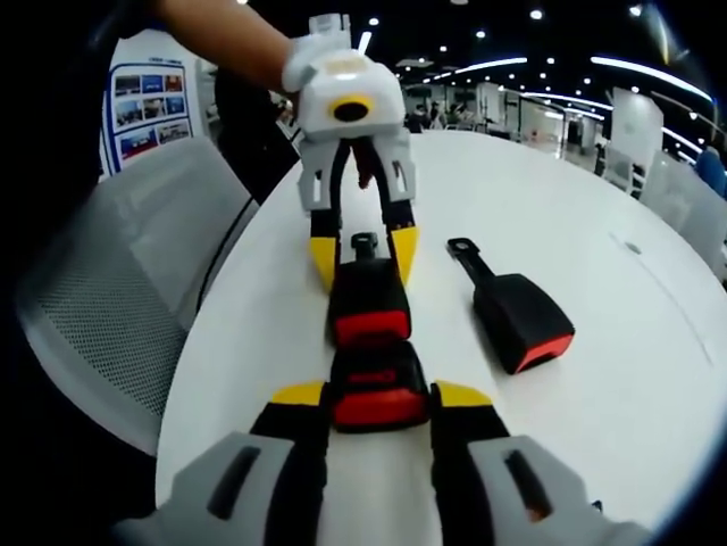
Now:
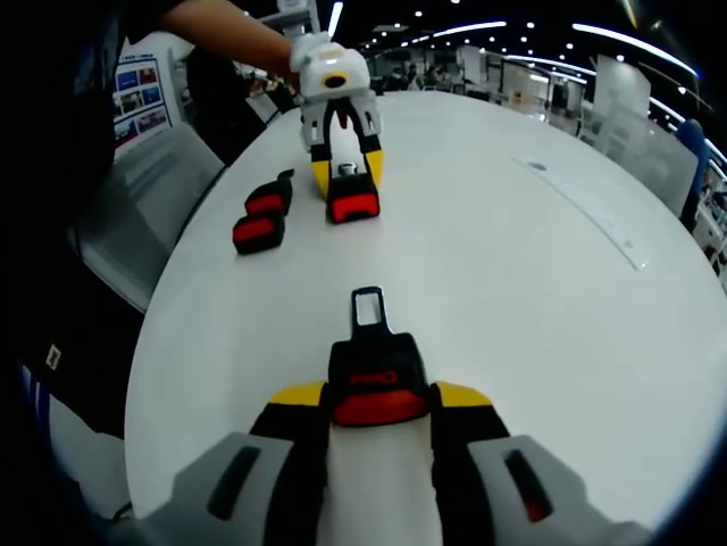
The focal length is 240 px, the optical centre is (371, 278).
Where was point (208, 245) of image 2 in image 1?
[250, 368]
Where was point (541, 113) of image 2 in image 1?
[556, 151]
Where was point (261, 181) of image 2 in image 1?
hidden
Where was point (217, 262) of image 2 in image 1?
hidden
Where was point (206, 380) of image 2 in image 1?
out of view
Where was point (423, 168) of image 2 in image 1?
[553, 256]
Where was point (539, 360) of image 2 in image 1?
out of view
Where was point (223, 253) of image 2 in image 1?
hidden
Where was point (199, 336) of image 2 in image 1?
out of view
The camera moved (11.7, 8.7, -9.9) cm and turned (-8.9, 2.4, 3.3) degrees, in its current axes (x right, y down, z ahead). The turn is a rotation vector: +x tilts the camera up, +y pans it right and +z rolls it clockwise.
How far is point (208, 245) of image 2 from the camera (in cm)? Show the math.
Same point in image 1: (250, 368)
Lens distortion: too large to triangulate
Estimated depth: about 25.0 cm
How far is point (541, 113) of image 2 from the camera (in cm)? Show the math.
Same point in image 1: (556, 151)
Lens distortion: too large to triangulate
Estimated depth: about 337.6 cm
